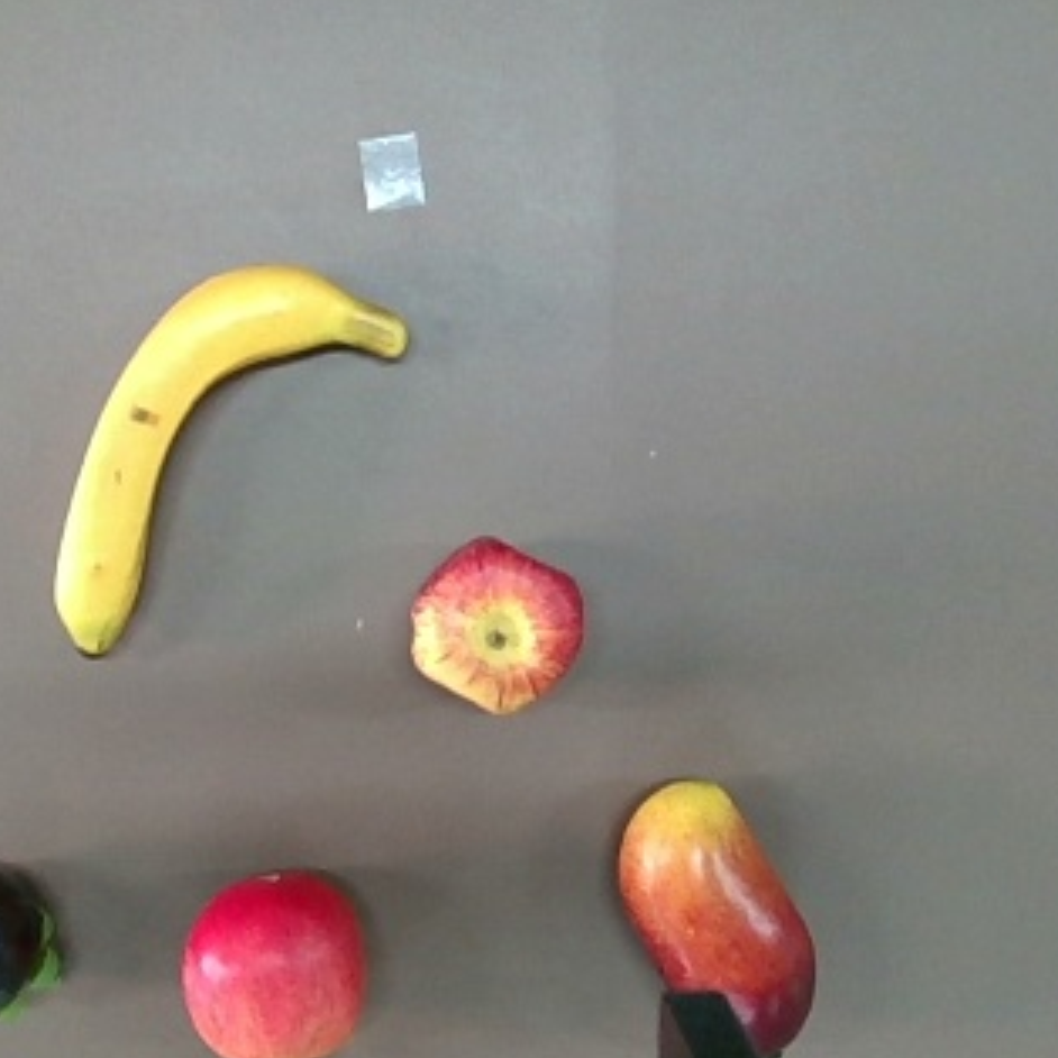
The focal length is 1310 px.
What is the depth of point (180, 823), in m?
0.58
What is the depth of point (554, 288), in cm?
54.4
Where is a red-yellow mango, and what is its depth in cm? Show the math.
Location: (719, 914)
Edges: (647, 798), (788, 1044)
Apparent span = sqrt((788 - 647)^2 + (1044 - 798)^2) = 284 px
True span ≈ 11.3 cm
Depth = focal length * true span / apparent span = 1310 * 11.3 / 284 = 52.1 cm
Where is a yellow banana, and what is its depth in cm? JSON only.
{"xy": [166, 436], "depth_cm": 52.6}
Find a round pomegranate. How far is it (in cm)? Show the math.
Location: (274, 972)
Edges: (183, 973), (368, 973)
Apparent span = 368 - 183 = 185 px
True span ≈ 7.6 cm
Depth = focal length * true span / apparent span = 1310 * 7.6 / 185 = 53.8 cm
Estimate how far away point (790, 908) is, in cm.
53.1
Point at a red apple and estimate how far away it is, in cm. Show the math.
Location: (496, 621)
Edges: (420, 589), (570, 665)
Apparent span = sqrt((570 - 420)^2 + (665 - 589)^2) = 168 px
True span ≈ 6.5 cm
Depth = focal length * true span / apparent span = 1310 * 6.5 / 168 = 50.7 cm
